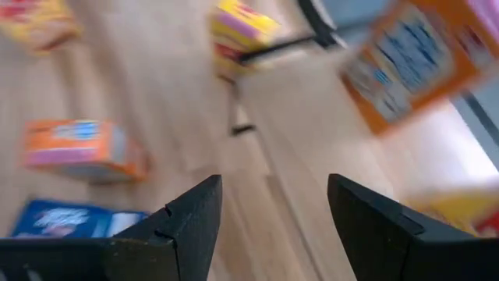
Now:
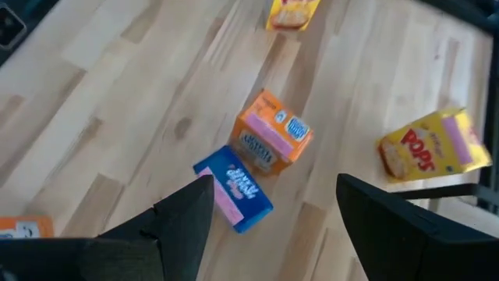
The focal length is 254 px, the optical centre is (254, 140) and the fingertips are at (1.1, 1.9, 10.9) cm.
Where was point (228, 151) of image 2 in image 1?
[34, 201]
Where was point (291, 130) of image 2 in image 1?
[78, 135]
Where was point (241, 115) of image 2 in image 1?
[23, 160]
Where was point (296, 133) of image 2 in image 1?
[85, 133]
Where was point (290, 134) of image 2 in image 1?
[79, 139]
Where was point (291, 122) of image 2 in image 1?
[73, 128]
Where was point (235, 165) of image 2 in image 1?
[46, 210]
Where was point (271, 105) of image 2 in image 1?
[38, 130]
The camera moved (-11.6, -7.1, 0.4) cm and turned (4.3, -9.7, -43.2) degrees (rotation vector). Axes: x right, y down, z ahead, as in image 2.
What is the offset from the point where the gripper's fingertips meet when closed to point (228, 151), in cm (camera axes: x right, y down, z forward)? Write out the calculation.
Match in image 1: (34, 201)
Lens distortion: small
Without the rotation = (34, 201) rotated by (-4.3, 9.7, 43.2) degrees = (107, 77)
Disparity in x = 107 - 228 = -121 px
Pixels from centre = 107 - 254 = -147 px
Depth = (focal length * move right - pixels from centre * move ahead) / disparity = (254 * (-11.6) - (-147) * 0.4) / (-121) = (-2946.4 - (-58.8)) / (-121) = -2887.6 / (-121) = 23.9 cm
Right of the camera = (x - centre x) * depth / focal length = (228 - 254) * 23.9 / 254 = -2.4 cm
Down from the camera = (y - centre y) * depth / focal length = (151 - 140) * 23.9 / 254 = 1.0 cm
Offset = (right, down, depth) - fingertips = (-2.4, 1.0, 23.9) - (1.1, 1.9, 10.9) = (-3.5, -0.9, 13.0) cm
Between the fingers? no
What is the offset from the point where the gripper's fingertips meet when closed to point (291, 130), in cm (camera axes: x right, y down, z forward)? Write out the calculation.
Match in image 1: (78, 135)
Lens distortion: small
Without the rotation = (78, 135) rotated by (-4.3, 9.7, 43.2) degrees = (172, 59)
Disparity in x = 172 - 291 = -119 px
Pixels from centre = 172 - 254 = -82 px
Depth = (focal length * move right - pixels from centre * move ahead) / disparity = (254 * (-11.6) - (-82) * 0.4) / (-119) = (-2946.4 - (-32.8)) / (-119) = -2913.6 / (-119) = 24.5 cm
Right of the camera = (x - centre x) * depth / focal length = (291 - 254) * 24.5 / 254 = 3.6 cm
Down from the camera = (y - centre y) * depth / focal length = (130 - 140) * 24.5 / 254 = -1.0 cm
Offset = (right, down, depth) - fingertips = (3.6, -1.0, 24.5) - (1.1, 1.9, 10.9) = (2.5, -2.9, 13.6) cm
Between the fingers? no
